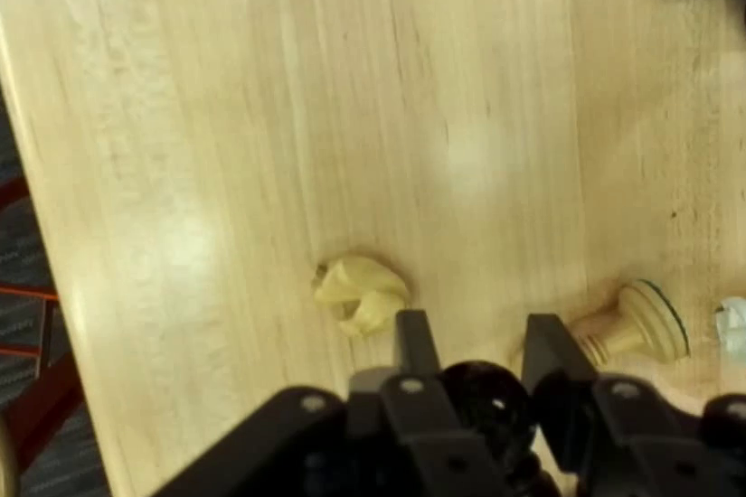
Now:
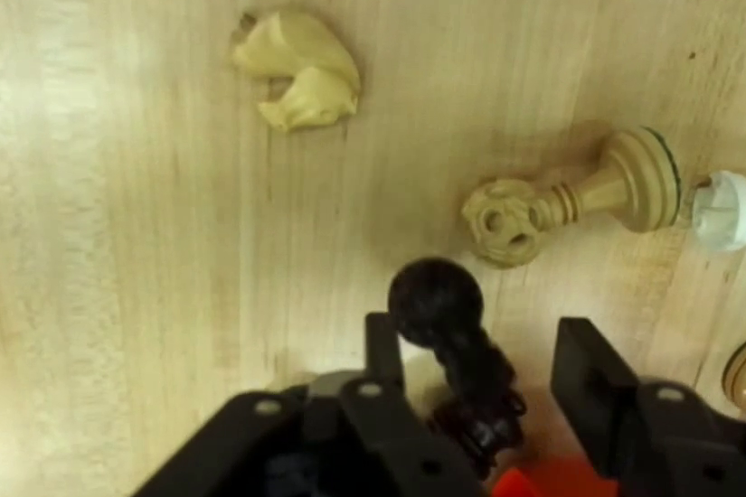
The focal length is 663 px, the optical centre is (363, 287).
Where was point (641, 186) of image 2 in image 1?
[650, 329]
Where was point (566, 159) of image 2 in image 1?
[591, 312]
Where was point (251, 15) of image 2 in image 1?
[323, 265]
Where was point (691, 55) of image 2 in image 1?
[672, 215]
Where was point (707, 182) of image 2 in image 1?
[721, 307]
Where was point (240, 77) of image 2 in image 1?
[322, 308]
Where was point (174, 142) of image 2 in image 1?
[282, 359]
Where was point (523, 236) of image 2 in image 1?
hidden
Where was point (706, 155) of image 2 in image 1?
[714, 285]
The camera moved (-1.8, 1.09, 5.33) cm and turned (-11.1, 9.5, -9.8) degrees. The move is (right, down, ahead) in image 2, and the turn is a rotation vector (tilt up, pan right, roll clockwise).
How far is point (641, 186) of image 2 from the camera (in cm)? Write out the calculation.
In image 1: (650, 329)
Lens distortion: small
Corrected for the turn = (650, 329) rotated by (11.1, -9.5, 9.8) degrees = (528, 238)
Disparity in x = 528 - 641 = -113 px
Pixels from centre = 528 - 363 = 165 px
Depth = (focal length * move right - pixels from centre * move ahead) / disparity = (663 * (-1.8) - 165 * 5.33) / (-113) = (-1193.4 - 879.45) / (-113) = -2072.85 / (-113) = 18.3 cm
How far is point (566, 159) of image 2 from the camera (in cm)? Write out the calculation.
In image 1: (591, 312)
Lens distortion: small
Corrected for the turn = (591, 312) rotated by (11.1, -9.5, 9.8) degrees = (478, 213)
Disparity in x = 478 - 566 = -88 px
Pixels from centre = 478 - 363 = 115 px
Depth = (focal length * move right - pixels from centre * move ahead) / disparity = (663 * (-1.8) - 115 * 5.33) / (-88) = (-1193.4 - 612.95) / (-88) = -1806.35 / (-88) = 20.5 cm
